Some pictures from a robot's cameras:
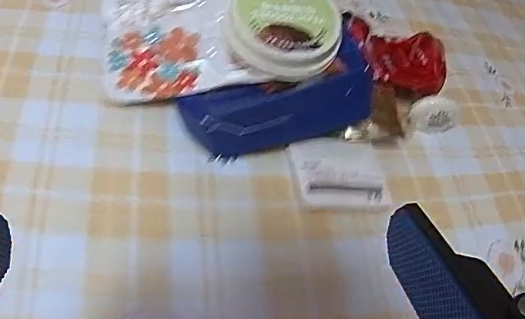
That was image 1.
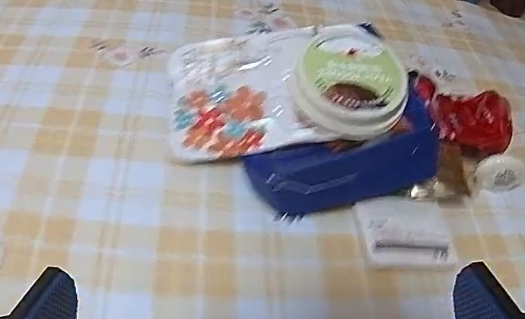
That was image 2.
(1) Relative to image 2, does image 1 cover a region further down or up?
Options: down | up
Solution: down
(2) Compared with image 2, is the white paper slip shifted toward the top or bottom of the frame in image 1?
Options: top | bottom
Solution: top
